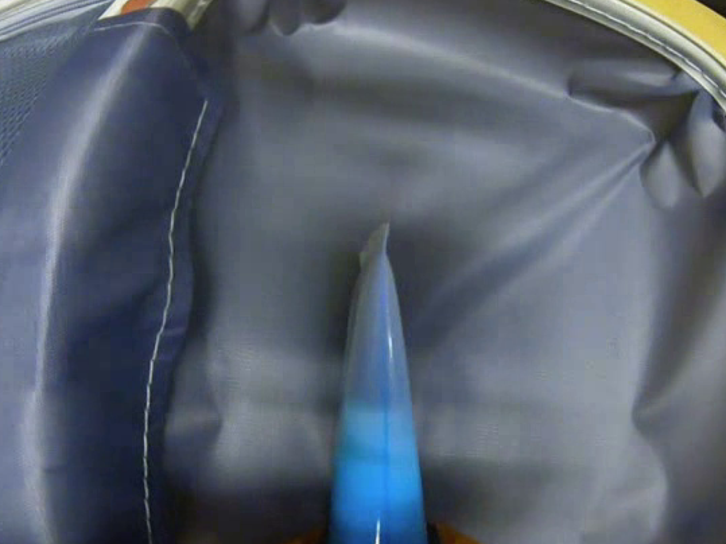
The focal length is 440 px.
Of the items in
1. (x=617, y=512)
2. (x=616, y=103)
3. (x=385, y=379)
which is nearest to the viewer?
(x=385, y=379)

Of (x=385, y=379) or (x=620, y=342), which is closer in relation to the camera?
(x=385, y=379)

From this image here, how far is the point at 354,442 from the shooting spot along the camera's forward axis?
95 mm

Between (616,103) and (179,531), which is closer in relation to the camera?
(179,531)

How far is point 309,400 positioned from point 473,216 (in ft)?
0.277

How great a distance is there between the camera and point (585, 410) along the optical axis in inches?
5.07

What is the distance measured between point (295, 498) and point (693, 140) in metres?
0.211

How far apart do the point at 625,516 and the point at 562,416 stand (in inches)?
2.48

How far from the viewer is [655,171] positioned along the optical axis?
14.3 centimetres

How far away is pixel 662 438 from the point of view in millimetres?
123

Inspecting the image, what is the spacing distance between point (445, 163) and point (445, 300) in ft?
0.175

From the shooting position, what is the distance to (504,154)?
142 millimetres

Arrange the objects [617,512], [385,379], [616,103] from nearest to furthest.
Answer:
[385,379] < [617,512] < [616,103]

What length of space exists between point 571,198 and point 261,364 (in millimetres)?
125

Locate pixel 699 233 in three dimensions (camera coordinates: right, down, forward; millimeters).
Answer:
(128, -25, 128)

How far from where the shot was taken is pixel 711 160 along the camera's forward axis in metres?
0.121

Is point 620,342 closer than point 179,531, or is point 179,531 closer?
point 179,531

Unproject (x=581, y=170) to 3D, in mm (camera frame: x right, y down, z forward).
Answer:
(81, -48, 145)

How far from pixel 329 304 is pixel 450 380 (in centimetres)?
4.6

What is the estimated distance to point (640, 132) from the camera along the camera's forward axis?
145 mm

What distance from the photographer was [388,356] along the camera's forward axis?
9.8 centimetres

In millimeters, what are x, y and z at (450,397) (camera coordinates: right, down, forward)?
(28, 44, 126)

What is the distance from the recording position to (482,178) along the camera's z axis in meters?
0.140
